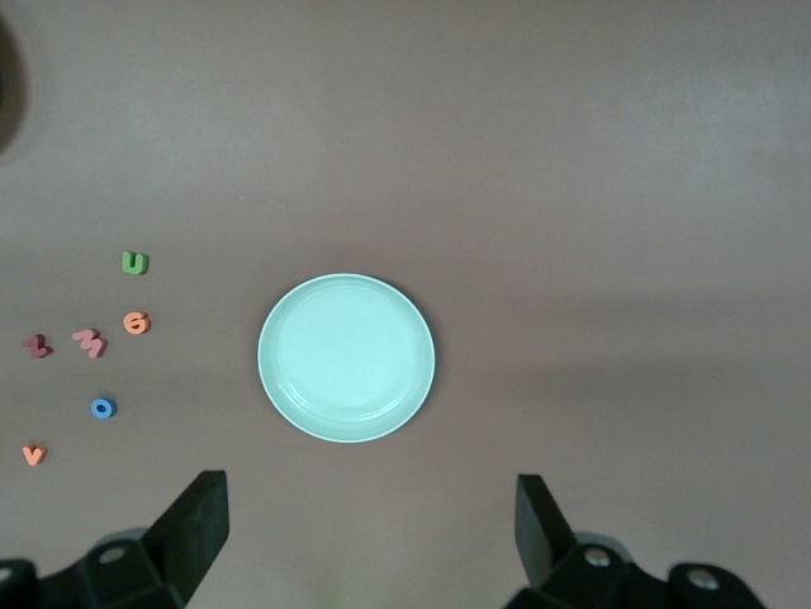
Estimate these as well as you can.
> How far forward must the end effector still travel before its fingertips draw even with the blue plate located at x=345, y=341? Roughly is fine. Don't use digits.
Forty centimetres
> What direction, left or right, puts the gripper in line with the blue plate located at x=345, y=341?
Left
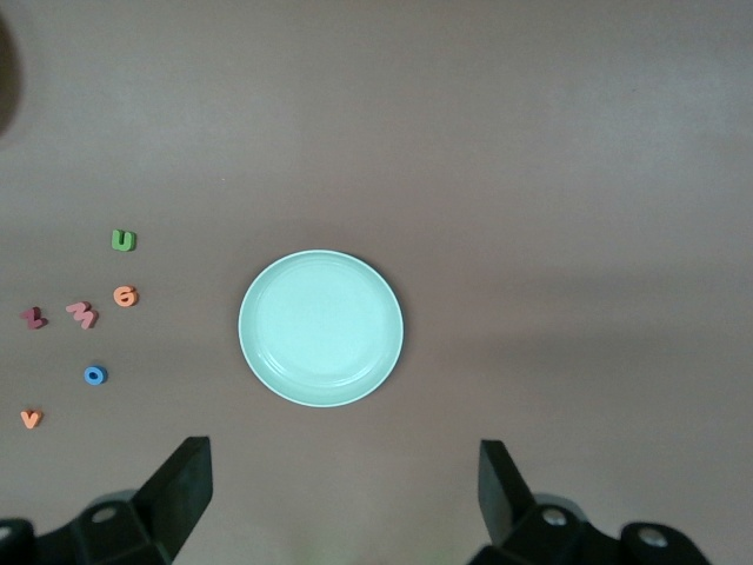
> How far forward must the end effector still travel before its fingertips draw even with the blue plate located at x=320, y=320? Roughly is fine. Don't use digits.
Forty centimetres
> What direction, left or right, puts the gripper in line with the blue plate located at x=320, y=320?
Left
